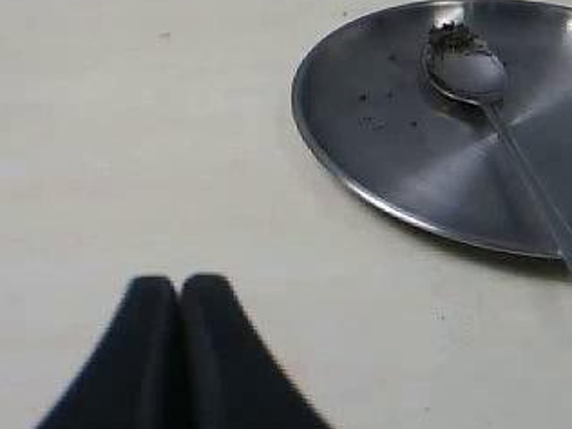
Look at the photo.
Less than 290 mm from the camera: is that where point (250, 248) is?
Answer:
no
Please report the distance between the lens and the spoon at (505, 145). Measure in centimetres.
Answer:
about 42.3 cm
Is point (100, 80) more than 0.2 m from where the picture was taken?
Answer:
yes
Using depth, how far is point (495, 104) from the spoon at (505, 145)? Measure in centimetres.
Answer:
about 3.2 cm
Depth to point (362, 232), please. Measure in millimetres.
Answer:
about 387 mm
